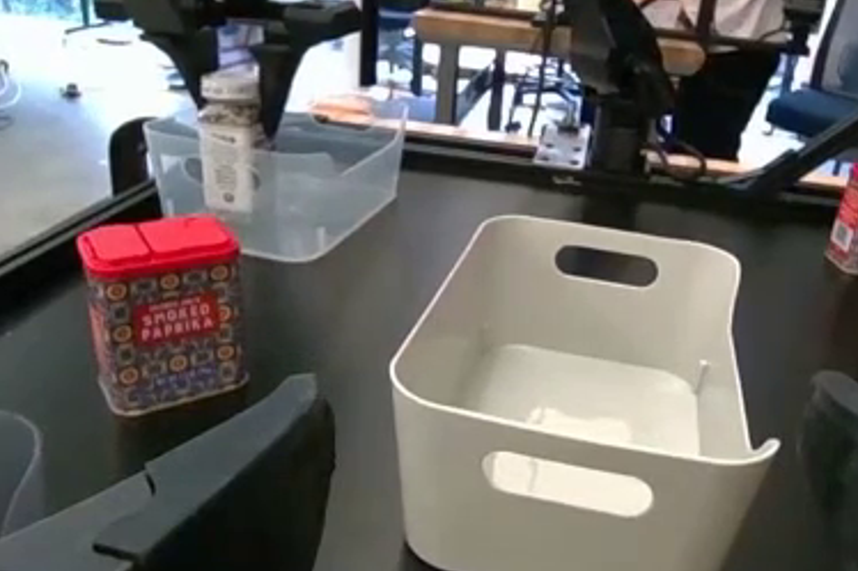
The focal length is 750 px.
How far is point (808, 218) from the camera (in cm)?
78.2
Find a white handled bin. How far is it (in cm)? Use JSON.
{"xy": [581, 411], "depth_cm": 43.0}
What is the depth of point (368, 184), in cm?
62.5
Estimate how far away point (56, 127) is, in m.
3.264
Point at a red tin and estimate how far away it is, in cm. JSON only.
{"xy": [164, 313], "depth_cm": 37.3}
